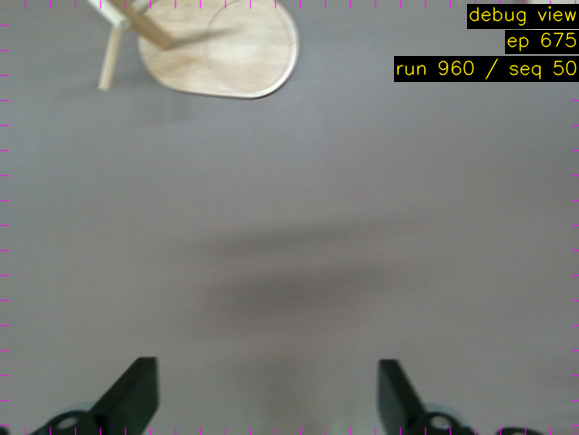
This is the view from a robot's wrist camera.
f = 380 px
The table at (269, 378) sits 62.4 cm from the camera.
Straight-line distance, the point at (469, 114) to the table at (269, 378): 51.9 cm.
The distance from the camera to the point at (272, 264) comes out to 58.6 cm.
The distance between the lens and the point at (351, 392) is 62.6 cm.
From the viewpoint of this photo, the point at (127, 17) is 39.0 cm away.
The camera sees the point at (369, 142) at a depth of 54.9 cm.
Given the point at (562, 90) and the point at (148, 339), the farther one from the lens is the point at (148, 339).
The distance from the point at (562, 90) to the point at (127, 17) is 57.6 cm.
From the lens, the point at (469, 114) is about 53.8 cm away.
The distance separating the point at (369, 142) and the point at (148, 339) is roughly 47.3 cm.
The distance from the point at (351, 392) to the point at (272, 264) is 26.2 cm.
